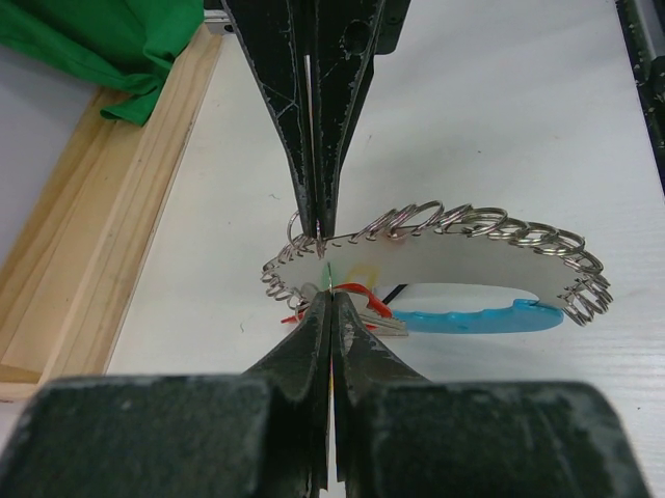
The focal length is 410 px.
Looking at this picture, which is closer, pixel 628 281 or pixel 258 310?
pixel 628 281

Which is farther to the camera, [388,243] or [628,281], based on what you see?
[628,281]

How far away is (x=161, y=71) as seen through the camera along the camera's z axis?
0.605m

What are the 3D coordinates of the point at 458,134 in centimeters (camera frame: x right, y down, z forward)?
(9.9, -9.4, 33.4)

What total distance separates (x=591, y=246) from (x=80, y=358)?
0.445m

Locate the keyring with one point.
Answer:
[488,223]

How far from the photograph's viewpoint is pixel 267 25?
111mm

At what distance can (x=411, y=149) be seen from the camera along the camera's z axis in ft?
1.151

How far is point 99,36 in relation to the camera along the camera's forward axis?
586 millimetres

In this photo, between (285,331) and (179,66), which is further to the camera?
(179,66)

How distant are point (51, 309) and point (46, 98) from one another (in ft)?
1.127

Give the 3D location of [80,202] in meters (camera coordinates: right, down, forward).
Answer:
(-0.398, -0.070, 0.619)

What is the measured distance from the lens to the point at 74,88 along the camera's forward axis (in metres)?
0.666

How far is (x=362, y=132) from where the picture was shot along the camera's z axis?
1.285ft

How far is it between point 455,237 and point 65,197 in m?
0.664

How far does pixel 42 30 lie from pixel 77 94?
139 millimetres

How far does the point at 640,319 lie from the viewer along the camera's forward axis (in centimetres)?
21.6

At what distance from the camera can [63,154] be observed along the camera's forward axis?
2.081 ft
